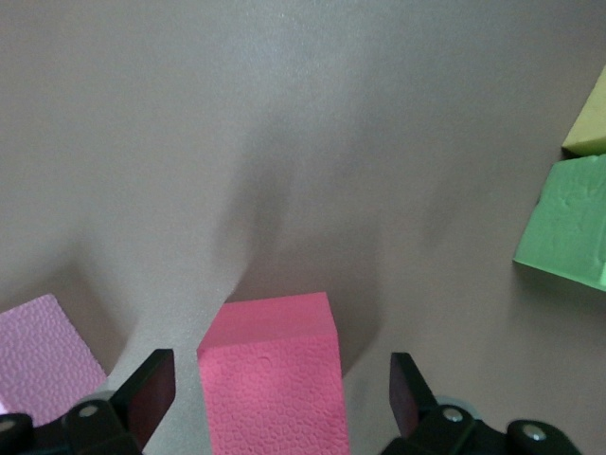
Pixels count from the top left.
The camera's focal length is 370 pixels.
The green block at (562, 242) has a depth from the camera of 0.177 m.
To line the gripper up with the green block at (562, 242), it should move 0.135 m to the right and 0.056 m up.
